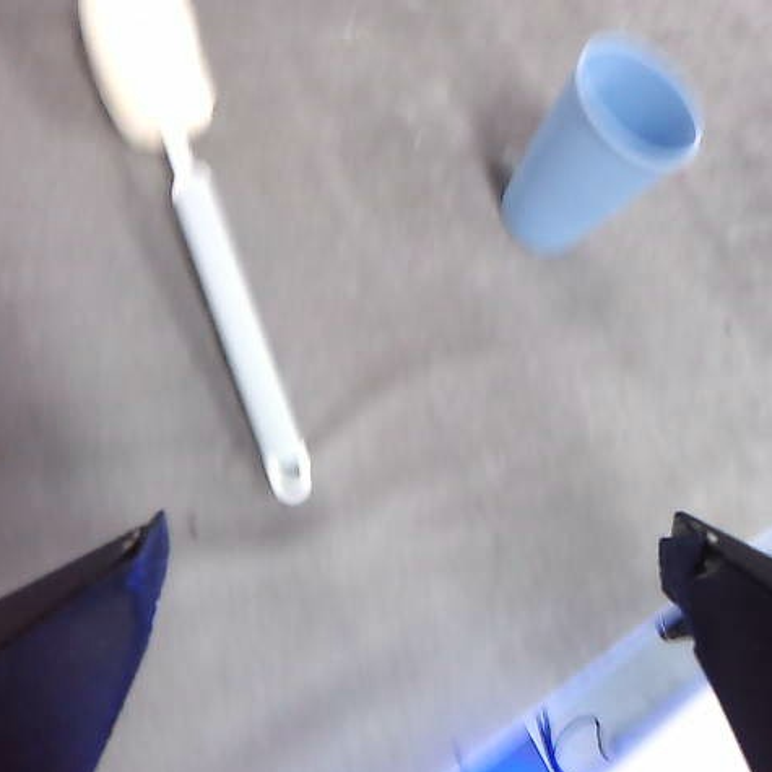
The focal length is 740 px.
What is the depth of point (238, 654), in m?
0.108
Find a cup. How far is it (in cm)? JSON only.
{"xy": [600, 171], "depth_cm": 40.7}
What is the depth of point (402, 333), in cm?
41.9
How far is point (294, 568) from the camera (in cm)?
34.2
